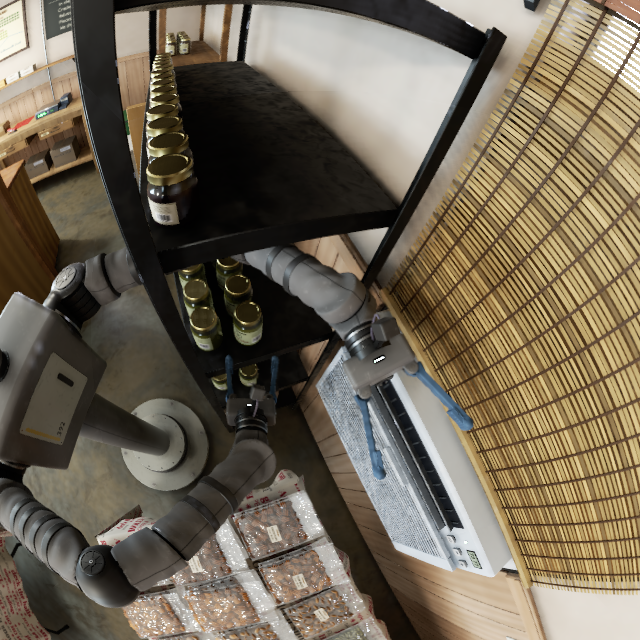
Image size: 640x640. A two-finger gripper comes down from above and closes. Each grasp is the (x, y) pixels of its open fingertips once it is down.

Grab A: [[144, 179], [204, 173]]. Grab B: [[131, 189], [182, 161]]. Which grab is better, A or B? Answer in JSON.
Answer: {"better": "A", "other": "slips"}

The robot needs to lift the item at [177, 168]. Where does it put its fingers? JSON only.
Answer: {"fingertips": [[139, 193], [204, 178]]}

